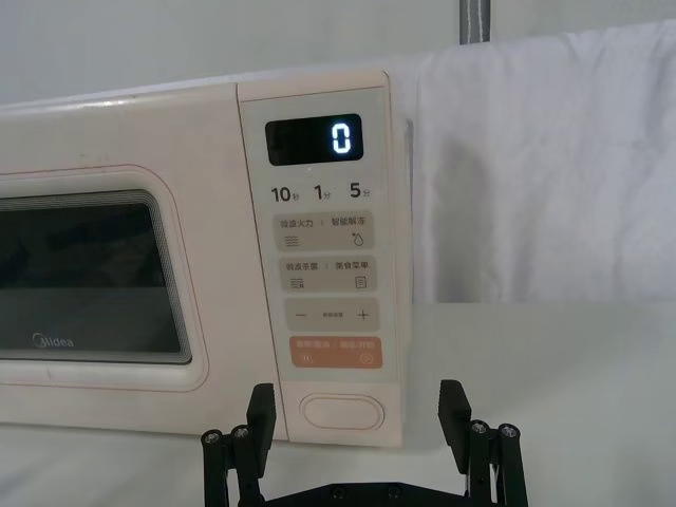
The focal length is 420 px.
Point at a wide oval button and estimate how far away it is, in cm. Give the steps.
Position in the image: (340, 410)
Endpoints: (301, 410), (383, 413)
Span in pixels = √((383 - 301)² + (413 - 410)²) = 82 px
Actual span ≈ 5.5 cm
Distance = focal length × actual span / span in pixels = 420 × 5.5 / 82 = 28.2 cm
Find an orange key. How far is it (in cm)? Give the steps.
Position in the image: (336, 352)
Endpoints: (290, 352), (381, 352)
Span in pixels = 381 - 290 = 91 px
Actual span ≈ 5.8 cm
Distance = focal length × actual span / span in pixels = 420 × 5.8 / 91 = 26.8 cm
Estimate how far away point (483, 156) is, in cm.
52.7
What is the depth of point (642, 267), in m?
0.532
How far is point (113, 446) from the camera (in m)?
0.320
